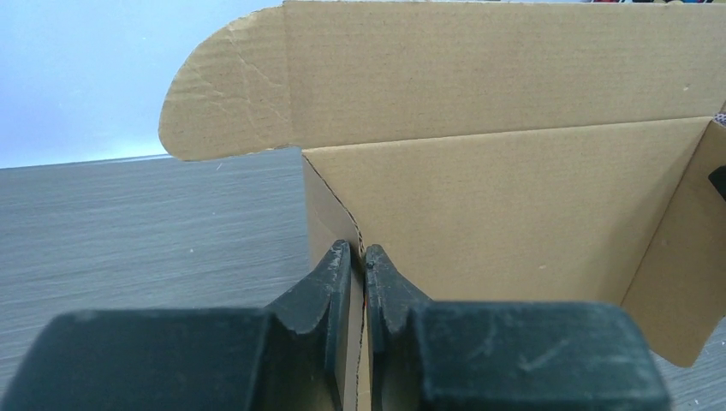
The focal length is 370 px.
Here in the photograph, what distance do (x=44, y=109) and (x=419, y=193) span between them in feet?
1.55

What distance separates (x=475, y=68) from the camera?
0.17 metres

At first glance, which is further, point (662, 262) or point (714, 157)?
point (662, 262)

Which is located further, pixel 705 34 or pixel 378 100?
pixel 705 34

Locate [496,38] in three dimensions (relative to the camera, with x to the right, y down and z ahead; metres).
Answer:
(0.060, -0.076, 0.166)

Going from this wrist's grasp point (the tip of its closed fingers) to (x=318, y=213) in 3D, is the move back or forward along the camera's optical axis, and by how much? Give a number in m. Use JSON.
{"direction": "forward", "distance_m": 0.022}

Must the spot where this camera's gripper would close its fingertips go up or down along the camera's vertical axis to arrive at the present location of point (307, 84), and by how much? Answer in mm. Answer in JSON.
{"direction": "up", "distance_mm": 69}

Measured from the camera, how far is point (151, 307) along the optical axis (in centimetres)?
36.0

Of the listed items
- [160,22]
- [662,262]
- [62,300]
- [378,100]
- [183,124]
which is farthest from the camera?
[160,22]

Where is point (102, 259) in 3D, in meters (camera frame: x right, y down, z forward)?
(-0.272, 0.053, 0.382)

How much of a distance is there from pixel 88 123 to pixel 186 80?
417mm

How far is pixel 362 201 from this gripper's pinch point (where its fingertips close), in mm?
45

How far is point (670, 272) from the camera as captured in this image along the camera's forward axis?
27.2 centimetres

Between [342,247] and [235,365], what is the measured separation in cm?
10.6

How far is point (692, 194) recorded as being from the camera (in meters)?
0.25

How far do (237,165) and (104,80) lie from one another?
17.3 cm

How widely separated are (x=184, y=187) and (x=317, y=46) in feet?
1.21

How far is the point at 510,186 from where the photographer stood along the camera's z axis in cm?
21.4

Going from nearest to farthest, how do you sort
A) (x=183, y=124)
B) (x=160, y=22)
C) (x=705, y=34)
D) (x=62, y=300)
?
1. (x=183, y=124)
2. (x=705, y=34)
3. (x=62, y=300)
4. (x=160, y=22)

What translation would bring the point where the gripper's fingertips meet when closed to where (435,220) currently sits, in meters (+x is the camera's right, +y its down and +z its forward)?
(0.044, -0.011, 0.061)

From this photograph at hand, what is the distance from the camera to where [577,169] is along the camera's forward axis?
222 millimetres

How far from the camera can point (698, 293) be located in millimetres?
259

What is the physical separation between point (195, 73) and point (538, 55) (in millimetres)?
154

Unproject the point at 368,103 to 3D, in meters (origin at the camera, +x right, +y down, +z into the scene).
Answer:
(0.003, -0.047, 0.165)

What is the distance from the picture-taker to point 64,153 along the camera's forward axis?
47.2 cm

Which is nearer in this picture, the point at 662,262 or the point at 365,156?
the point at 365,156

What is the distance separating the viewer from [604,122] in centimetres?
20.9
